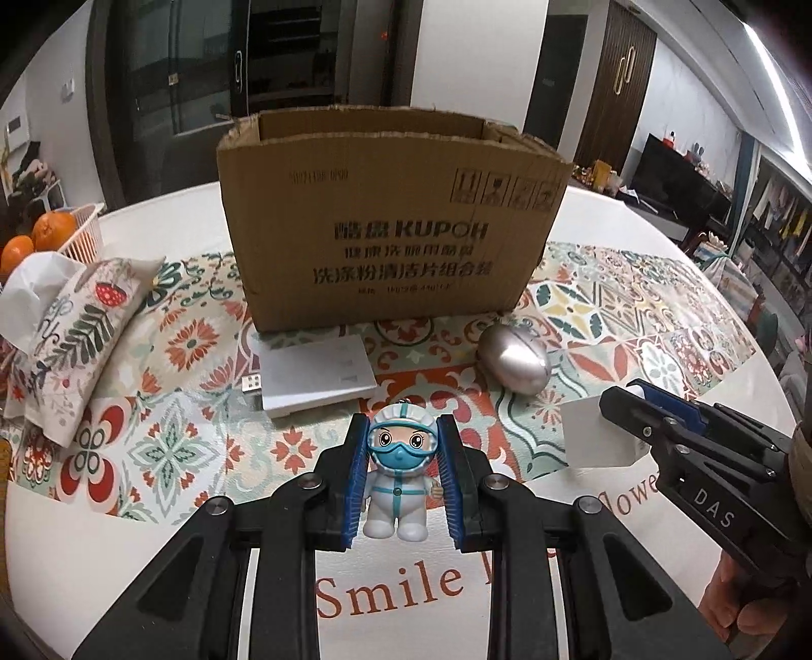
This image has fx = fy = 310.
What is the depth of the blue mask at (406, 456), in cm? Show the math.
True span ≈ 1.9 cm
Edges: (375, 456), (431, 456)
Span in pixels = 431 − 375 = 56 px
Depth = focal length × true span ÷ span in pixels = 310 × 1.9 ÷ 56 = 10.5 cm
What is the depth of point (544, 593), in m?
0.040
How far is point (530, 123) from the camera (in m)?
2.535
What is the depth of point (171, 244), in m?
0.317
